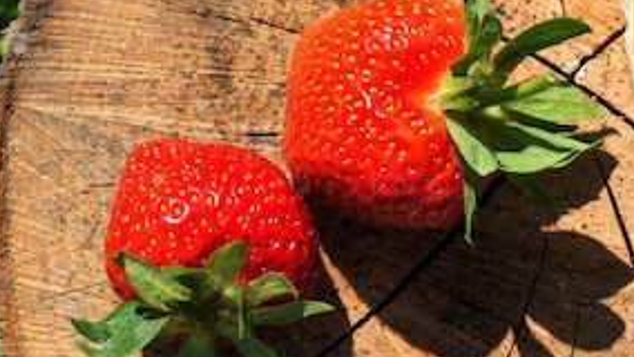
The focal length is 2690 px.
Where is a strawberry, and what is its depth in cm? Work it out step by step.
Location: (425, 110)
Endpoints: (284, 119), (590, 99)
Apparent size = sqrt((590 - 284)^2 + (119 - 99)^2) = 307 px
Physical size ≈ 5.6 cm
Distance = focal length * physical size / apparent size = 2690 * 5.6 / 307 = 49.1 cm
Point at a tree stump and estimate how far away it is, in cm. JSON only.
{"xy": [539, 355], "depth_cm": 52.5}
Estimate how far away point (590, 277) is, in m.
0.53
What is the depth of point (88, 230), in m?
0.53
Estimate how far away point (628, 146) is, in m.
0.53
